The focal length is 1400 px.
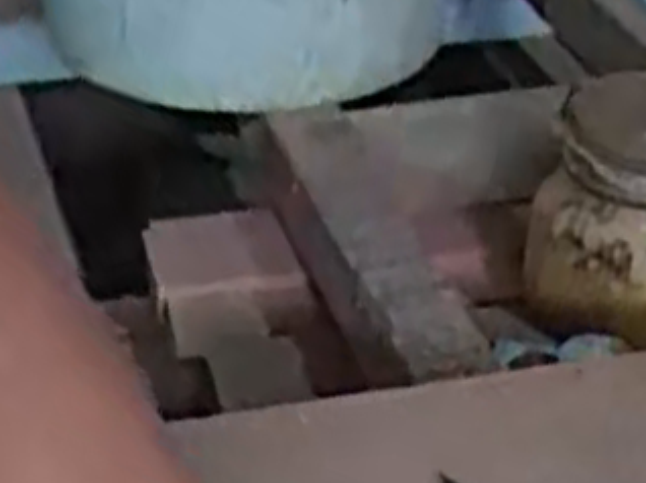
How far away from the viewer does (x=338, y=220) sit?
2.567 ft

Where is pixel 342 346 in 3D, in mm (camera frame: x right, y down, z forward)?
(11, 59, 784)

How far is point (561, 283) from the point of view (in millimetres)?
745

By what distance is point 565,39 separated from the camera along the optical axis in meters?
1.20

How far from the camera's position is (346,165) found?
843 mm

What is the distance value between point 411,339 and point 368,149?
0.645 ft

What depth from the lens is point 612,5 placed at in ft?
3.37

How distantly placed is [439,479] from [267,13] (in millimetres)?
406

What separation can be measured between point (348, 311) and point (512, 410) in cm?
23.3

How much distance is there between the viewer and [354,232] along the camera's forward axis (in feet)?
2.51

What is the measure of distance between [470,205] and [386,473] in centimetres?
34.3

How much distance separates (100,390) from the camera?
0.27 m

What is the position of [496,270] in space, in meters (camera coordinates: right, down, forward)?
(0.108, 0.018, 0.865)

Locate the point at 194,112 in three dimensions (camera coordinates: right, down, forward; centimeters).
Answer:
(-8.0, -8.1, 90.0)

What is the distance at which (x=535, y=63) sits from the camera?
1.31m

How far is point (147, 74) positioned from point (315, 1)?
0.12 metres

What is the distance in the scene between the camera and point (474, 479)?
52.6cm
